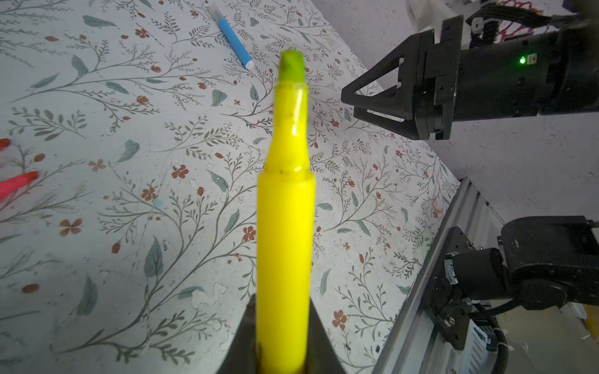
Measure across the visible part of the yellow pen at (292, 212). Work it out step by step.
True size ≈ 1.5 cm
Endpoints: (257, 211), (314, 213)
Size in pixels = √((314 - 257)² + (213 - 211)²) = 57 px
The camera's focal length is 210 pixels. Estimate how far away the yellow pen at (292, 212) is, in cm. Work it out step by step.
Distance from the camera = focal length · true size / size in pixels = 210 · 1.5 / 57 = 5.5 cm
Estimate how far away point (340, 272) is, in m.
0.256
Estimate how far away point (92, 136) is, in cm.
20.2
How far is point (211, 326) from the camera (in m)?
0.179
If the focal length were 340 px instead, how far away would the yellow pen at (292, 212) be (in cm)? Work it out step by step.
Distance from the camera = focal length · true size / size in pixels = 340 · 1.5 / 57 = 8.9 cm
